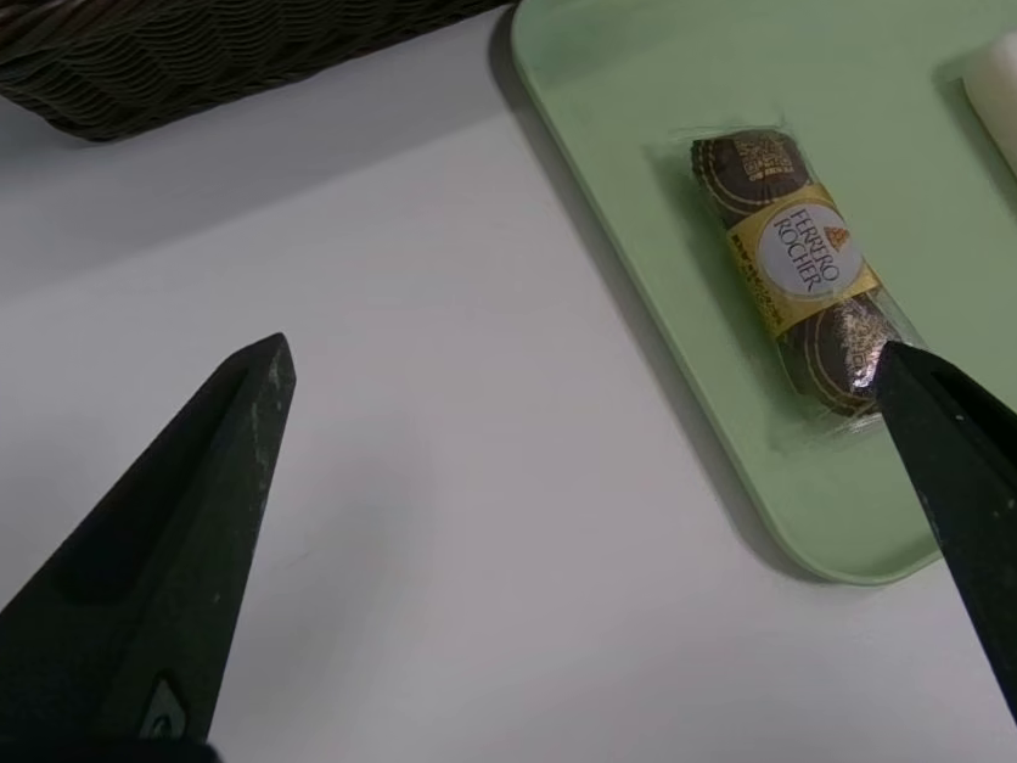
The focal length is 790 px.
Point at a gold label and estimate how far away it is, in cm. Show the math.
Pixel: (805, 270)
Edge pixels: (772, 205), (825, 309)
Apparent size = sqrt((825 - 772)**2 + (309 - 205)**2) = 117 px
Real size ~ 4.2 cm
Distance = focal length * real size / apparent size = 790 * 4.2 / 117 = 28.4 cm
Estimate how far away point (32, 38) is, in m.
0.205
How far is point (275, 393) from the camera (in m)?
0.116
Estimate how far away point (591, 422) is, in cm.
28.3
